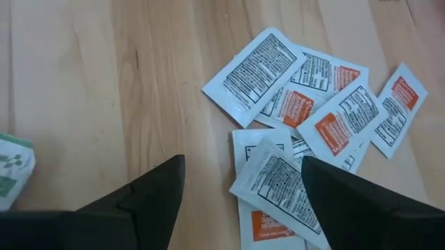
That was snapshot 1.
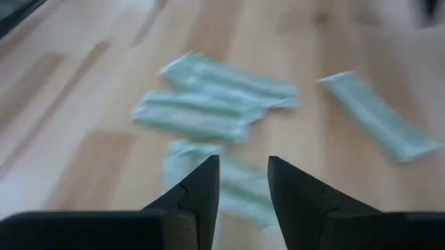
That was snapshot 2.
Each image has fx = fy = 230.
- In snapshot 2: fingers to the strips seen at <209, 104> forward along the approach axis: 7.7 cm
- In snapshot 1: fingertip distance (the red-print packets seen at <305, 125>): 4.8 cm
